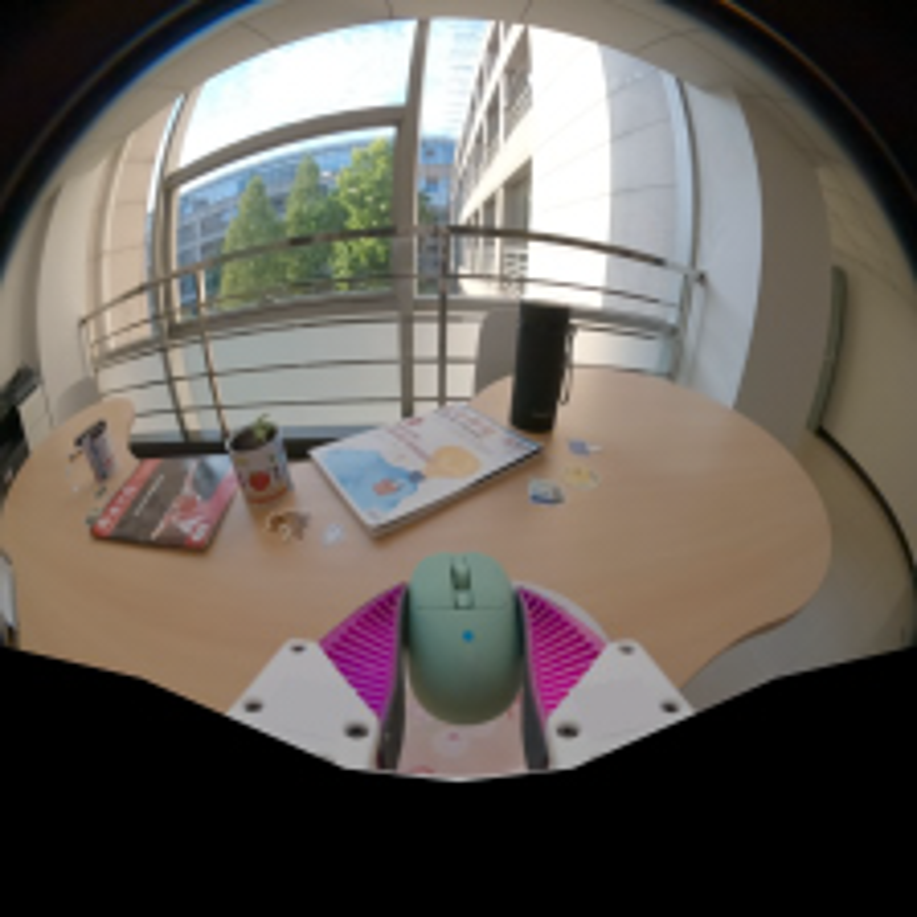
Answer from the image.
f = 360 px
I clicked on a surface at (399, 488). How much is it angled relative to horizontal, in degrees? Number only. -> 1
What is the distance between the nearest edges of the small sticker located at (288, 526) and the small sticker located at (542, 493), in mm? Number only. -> 276
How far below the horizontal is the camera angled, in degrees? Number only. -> 32
